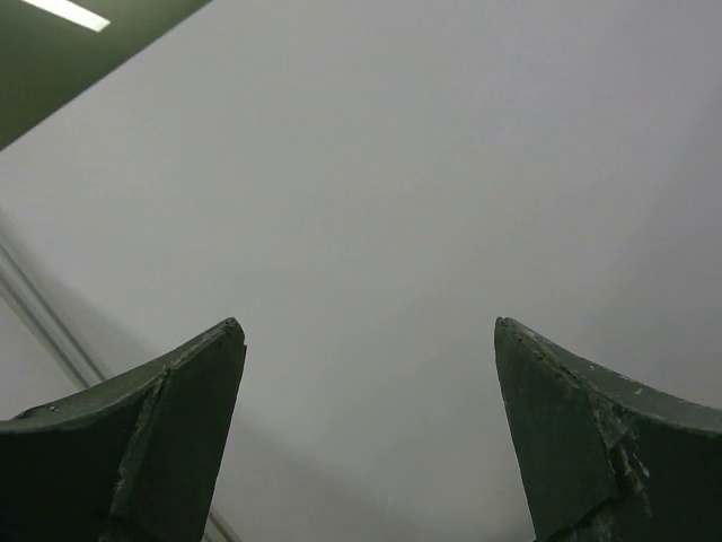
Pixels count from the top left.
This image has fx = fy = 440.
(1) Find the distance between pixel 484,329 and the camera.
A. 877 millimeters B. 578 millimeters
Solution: B. 578 millimeters
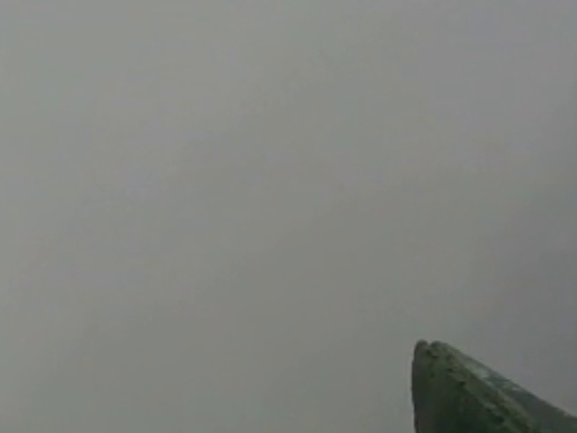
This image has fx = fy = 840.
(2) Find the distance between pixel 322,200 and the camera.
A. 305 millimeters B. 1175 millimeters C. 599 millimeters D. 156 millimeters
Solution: C. 599 millimeters
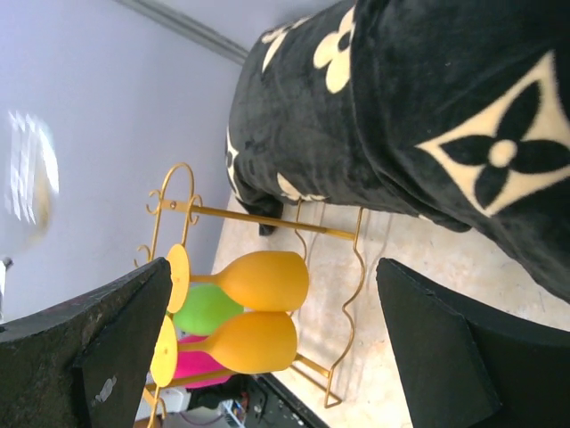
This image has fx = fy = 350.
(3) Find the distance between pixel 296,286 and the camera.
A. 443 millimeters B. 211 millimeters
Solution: A. 443 millimeters
